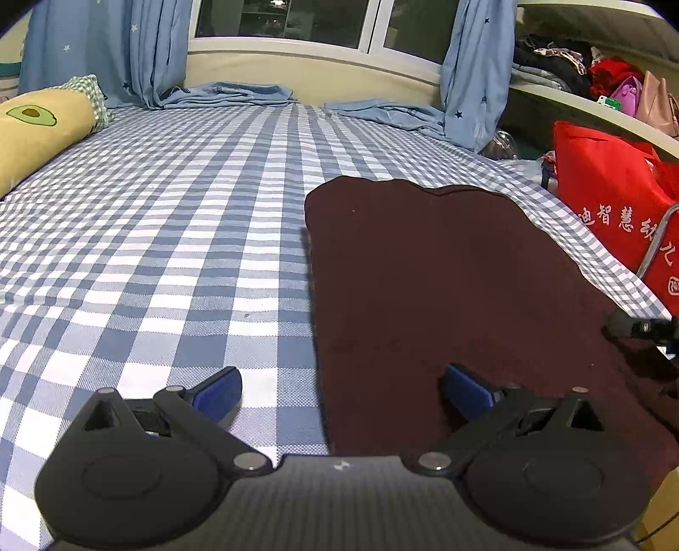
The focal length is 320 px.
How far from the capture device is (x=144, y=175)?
367mm

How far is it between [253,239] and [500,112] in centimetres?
116.6

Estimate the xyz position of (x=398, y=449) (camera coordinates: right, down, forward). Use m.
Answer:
(0.024, 0.067, 0.120)

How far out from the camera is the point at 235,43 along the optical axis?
0.93 metres

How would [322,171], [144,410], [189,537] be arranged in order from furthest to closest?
[322,171] > [144,410] > [189,537]

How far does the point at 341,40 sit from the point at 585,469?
1578 mm

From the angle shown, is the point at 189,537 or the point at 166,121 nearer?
the point at 189,537

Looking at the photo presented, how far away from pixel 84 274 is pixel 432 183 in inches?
21.40

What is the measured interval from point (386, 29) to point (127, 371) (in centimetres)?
157.0

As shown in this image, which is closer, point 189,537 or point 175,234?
point 189,537

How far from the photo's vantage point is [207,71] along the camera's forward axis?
970 millimetres

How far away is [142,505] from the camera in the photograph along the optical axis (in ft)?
0.13

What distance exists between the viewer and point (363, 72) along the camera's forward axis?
1122mm

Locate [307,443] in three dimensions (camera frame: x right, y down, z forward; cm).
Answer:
(-1.8, 7.5, 14.3)

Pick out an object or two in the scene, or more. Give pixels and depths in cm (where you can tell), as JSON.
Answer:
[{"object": "yellow avocado-print bolster", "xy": [39, 132]}, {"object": "cluttered shelf", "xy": [593, 71]}, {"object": "red bag", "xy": [615, 212]}, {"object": "blue-and-white checked bed sheet", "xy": [178, 220], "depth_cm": 28.8}, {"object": "dark maroon garment", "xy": [427, 270]}]

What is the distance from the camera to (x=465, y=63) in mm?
935

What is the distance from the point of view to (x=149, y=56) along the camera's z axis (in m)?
0.73

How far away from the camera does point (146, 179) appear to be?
1.168 ft
